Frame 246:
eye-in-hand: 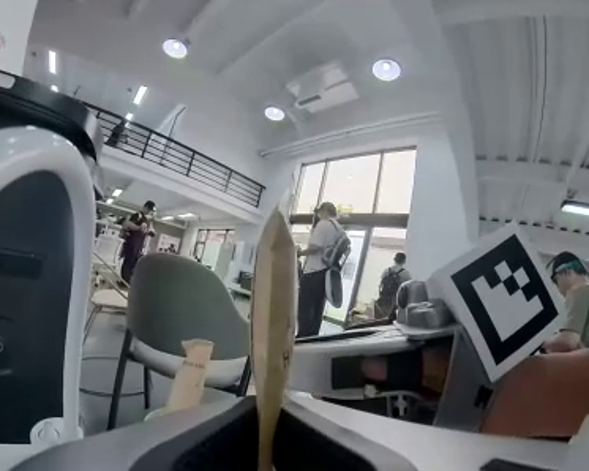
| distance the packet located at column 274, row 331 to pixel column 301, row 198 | 22 ft. |
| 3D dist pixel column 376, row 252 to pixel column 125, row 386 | 16 ft. |
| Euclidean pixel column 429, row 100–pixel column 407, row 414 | 19 ft. |
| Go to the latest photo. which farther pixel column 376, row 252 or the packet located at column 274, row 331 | Pixel column 376, row 252. |
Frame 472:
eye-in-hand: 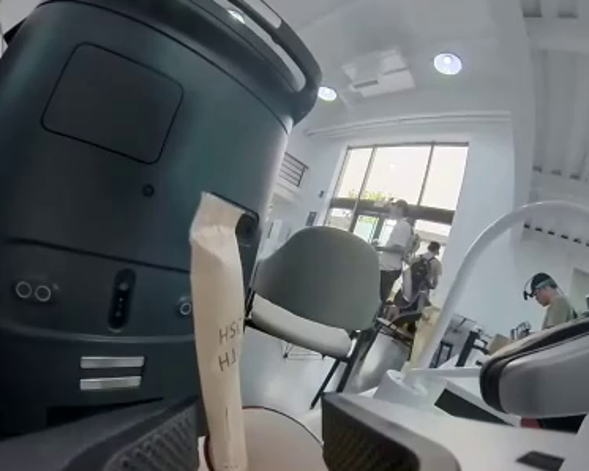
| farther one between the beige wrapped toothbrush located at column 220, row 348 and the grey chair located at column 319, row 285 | The grey chair. |
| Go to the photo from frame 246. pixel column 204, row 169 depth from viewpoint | 19 ft. |
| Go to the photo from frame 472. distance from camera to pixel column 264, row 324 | 3 ft. |
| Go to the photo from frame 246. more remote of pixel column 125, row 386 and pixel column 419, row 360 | Pixel column 125, row 386. |
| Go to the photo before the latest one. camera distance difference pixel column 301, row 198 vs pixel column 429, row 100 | 8 ft. |
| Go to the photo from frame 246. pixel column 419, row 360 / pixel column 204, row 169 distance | 21 ft. |
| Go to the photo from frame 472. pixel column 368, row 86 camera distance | 16 ft. |
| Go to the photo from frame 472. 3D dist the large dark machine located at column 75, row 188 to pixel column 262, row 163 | 1 ft. |
